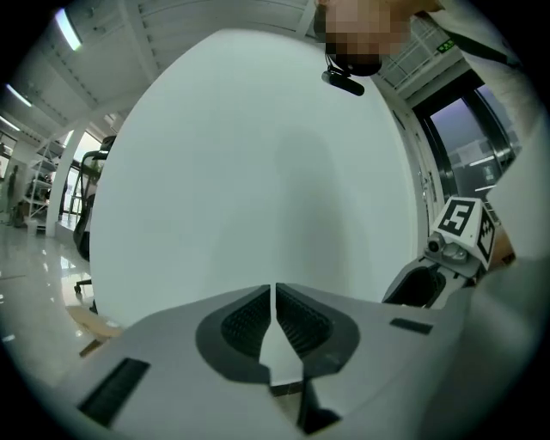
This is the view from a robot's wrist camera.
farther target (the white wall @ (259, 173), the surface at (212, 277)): The white wall @ (259, 173)
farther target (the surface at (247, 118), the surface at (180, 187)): The surface at (247, 118)
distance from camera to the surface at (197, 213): 27.7 cm
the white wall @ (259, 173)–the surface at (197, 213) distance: 18.4 cm
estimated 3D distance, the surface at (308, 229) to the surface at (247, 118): 38.4 cm
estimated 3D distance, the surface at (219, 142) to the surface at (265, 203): 21.5 cm
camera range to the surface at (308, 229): 34.2 cm
